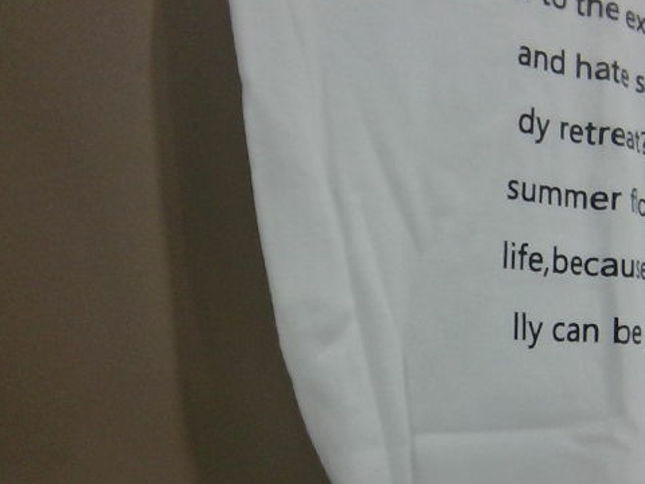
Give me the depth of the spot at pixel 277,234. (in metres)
0.157 metres
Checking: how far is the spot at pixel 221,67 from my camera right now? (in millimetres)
171 millimetres
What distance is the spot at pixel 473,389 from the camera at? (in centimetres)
19.2 centimetres
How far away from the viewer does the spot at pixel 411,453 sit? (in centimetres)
18.1 centimetres
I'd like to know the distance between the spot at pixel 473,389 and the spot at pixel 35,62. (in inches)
6.0 inches
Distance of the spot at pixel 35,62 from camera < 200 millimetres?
Yes
